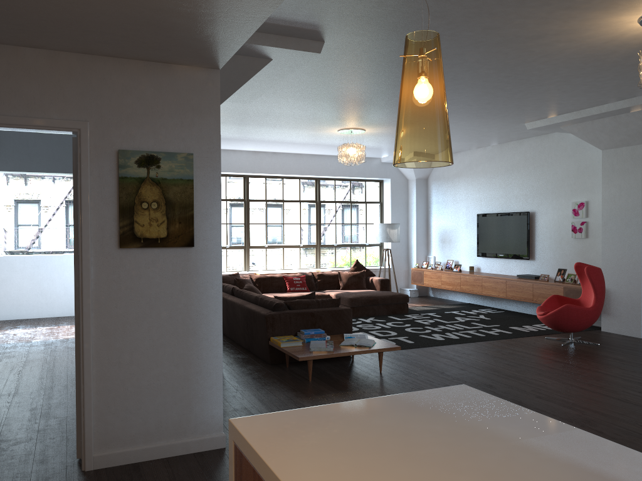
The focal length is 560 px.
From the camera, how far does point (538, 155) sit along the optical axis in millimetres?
9231

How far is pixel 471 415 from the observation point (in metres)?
1.73

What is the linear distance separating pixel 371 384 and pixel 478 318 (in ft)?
14.2

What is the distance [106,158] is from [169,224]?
546 millimetres

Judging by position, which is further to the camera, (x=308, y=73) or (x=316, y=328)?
(x=316, y=328)

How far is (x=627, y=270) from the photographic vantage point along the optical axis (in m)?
7.46

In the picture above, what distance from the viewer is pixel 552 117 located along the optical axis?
302 inches

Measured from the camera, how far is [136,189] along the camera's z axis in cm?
342

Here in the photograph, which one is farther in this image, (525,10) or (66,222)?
(66,222)

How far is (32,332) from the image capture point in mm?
7985

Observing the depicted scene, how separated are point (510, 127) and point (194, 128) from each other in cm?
618

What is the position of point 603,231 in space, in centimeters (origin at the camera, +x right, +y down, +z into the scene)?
(396, -13, 779)

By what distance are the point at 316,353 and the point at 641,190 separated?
498 cm

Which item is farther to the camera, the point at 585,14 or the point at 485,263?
the point at 485,263

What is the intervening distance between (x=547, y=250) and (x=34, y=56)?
805 cm

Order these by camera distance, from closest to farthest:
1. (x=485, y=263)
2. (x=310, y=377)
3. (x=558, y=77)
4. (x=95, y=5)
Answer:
(x=95, y=5)
(x=310, y=377)
(x=558, y=77)
(x=485, y=263)

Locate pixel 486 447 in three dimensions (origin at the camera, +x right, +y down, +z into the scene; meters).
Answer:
(0.44, 0.55, 1.47)

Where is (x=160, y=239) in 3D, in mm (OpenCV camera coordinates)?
(-1007, -6, 3482)

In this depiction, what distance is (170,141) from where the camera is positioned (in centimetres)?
353

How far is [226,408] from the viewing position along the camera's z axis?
450cm

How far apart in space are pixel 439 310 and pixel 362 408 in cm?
835

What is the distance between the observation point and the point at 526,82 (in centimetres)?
589

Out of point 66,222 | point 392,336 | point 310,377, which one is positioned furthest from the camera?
point 66,222
